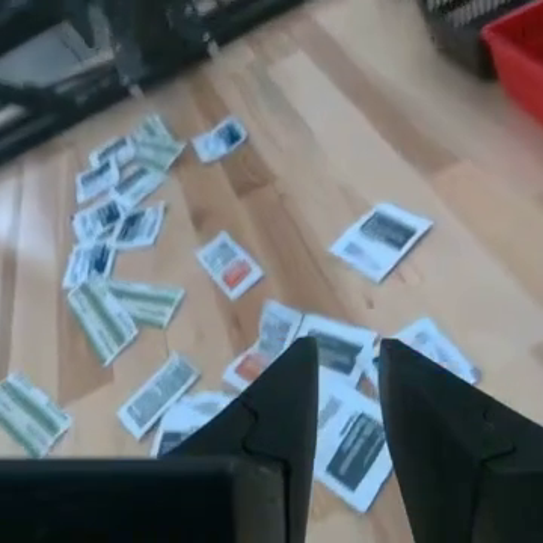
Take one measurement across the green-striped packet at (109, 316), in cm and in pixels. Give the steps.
Real size ≈ 3.6 cm
Opposite edges: (84, 330), (124, 308)
Size in pixels = √((124 − 84)² + (330 − 308)²) = 46 px
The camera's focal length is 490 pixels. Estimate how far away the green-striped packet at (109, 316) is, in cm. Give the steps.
Distance from the camera = focal length × real size / size in pixels = 490 × 3.6 / 46 = 38.3 cm
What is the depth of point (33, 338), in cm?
39.8
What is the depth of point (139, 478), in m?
0.035
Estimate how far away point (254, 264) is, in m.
0.365
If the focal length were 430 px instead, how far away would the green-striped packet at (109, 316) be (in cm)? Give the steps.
Distance from the camera = focal length × real size / size in pixels = 430 × 3.6 / 46 = 33.7 cm
